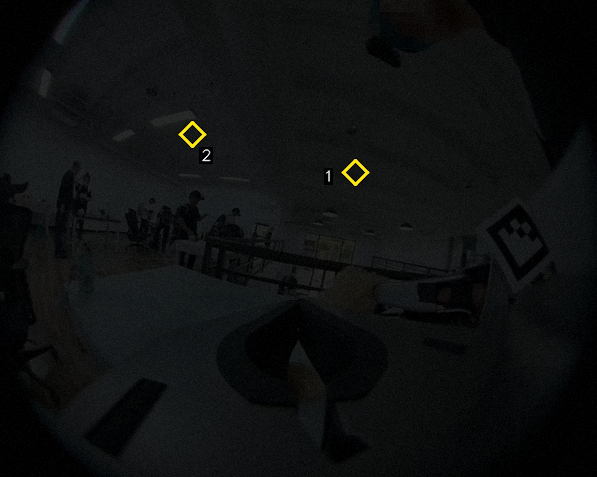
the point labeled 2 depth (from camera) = 2.78 m
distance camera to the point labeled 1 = 3.93 m
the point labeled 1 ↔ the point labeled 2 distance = 4.79 m
